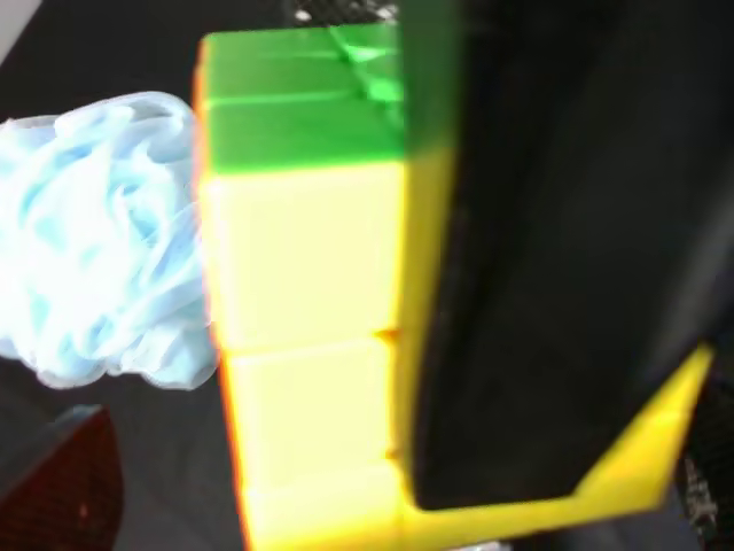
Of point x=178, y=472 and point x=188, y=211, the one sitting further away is point x=178, y=472.
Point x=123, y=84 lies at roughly 38.5 centimeters from the camera.
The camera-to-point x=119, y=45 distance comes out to 38.8 centimeters.
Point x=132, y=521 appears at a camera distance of 35.3 centimeters.
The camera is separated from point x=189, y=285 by 28.9 centimeters.
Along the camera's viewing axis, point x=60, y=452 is 9.4 centimeters out.
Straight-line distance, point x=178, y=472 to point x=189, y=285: 11.8 centimeters.
